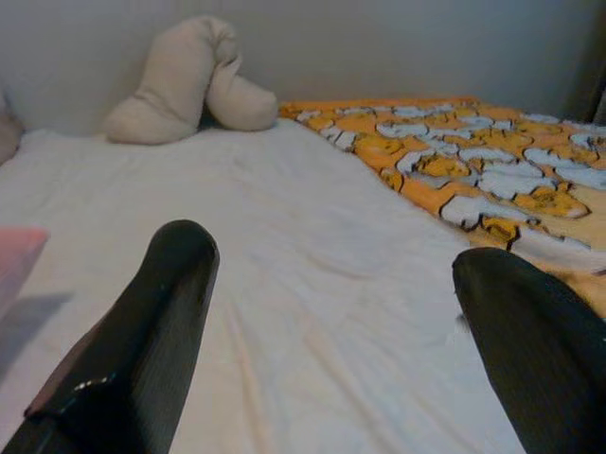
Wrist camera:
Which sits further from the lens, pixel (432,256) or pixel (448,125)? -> Pixel (448,125)
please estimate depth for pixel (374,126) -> Roughly 105.8 centimeters
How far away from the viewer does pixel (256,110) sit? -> Roughly 104.2 centimeters
